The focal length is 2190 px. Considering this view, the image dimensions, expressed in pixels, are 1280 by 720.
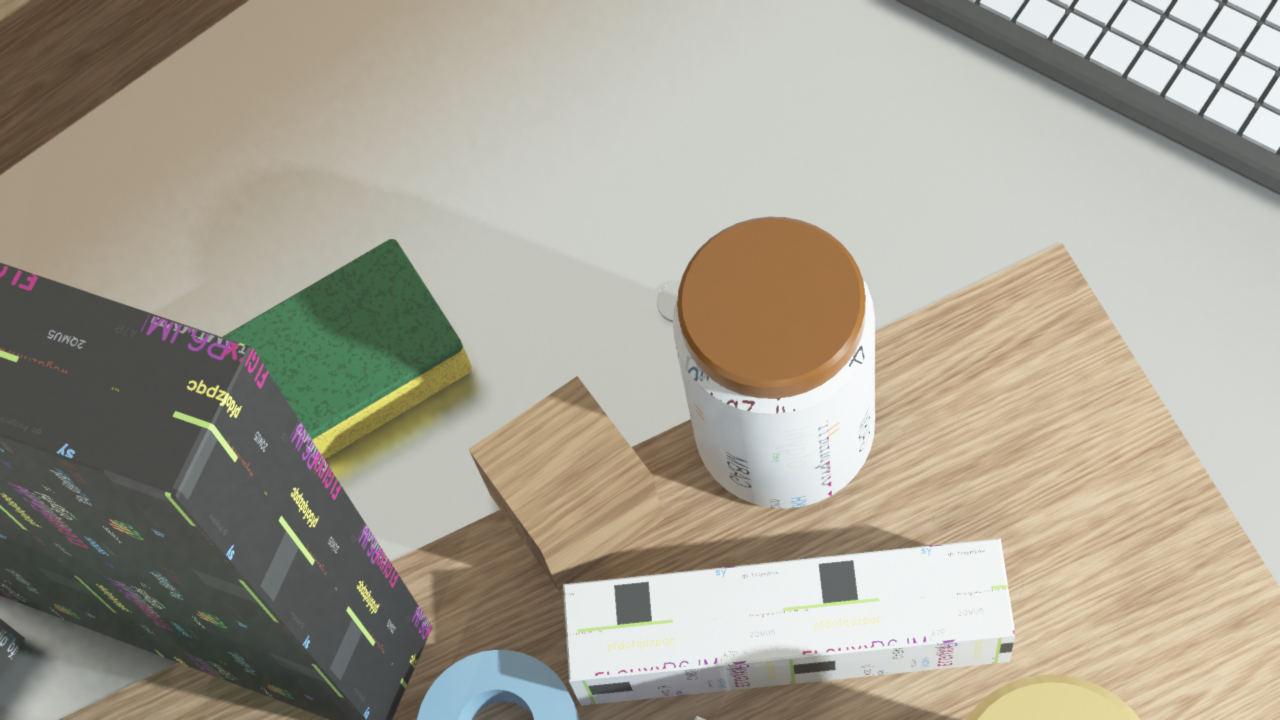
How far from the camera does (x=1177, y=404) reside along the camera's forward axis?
3.067 feet

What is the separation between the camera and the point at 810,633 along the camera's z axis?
2.851 ft

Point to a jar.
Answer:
(777, 360)

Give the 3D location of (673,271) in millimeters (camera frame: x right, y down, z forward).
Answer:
(15, -40, 984)

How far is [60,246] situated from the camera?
1.020 m

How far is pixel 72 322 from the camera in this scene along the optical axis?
0.668 meters

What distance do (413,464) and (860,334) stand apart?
0.764 feet

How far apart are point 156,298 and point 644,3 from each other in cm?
26.7

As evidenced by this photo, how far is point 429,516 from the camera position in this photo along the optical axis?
3.112 feet

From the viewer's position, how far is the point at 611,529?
0.908 metres

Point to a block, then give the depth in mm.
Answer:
(568, 482), 889 mm

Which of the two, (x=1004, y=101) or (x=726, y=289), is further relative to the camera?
(x=1004, y=101)

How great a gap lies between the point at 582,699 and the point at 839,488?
140mm

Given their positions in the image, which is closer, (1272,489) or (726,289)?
(726,289)

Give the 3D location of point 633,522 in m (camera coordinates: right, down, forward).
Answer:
(-0.003, 0.068, 0.917)

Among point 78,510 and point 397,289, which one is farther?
point 397,289

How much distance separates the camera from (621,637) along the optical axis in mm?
876

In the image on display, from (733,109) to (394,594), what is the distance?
0.292 metres

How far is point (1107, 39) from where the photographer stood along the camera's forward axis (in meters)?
0.990
